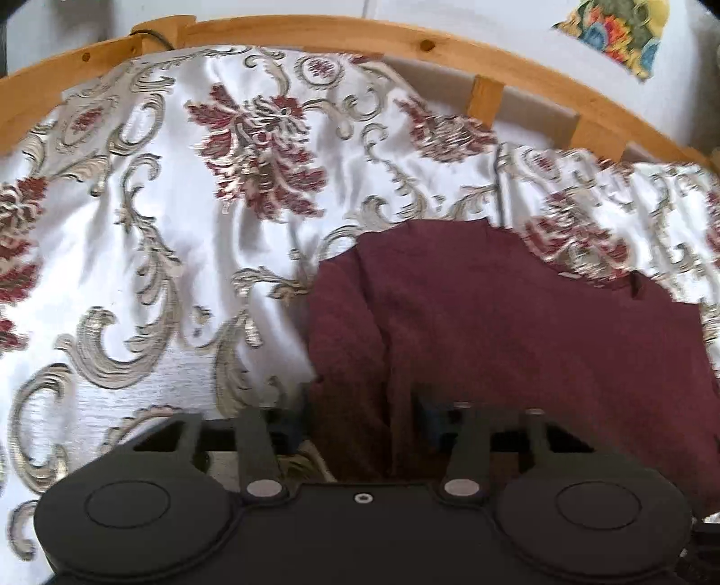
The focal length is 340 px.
<question>I need to know: is pixel (377,308) nearer the camera than pixel (501,105) is? True or false?</question>
<answer>true</answer>
<question>Range to pixel (324,283)? I need it in cm. Number only.</question>
<answer>22.6</answer>
<question>Am I right that pixel (211,47) is closer to the camera than pixel (520,95), or not? True or false?</question>
<answer>true</answer>
<question>Is the gap between the camera and pixel (595,74) smaller than 20 centimeters? True or false?</question>
<answer>false</answer>
<question>Camera-to-pixel (256,63) range? I need it in cm. Number only.</question>
<answer>29.5</answer>
<question>how far is pixel (595,74) from pixel (501,105) in real life
I need it in cm. Number only.</question>
<answer>22.3</answer>
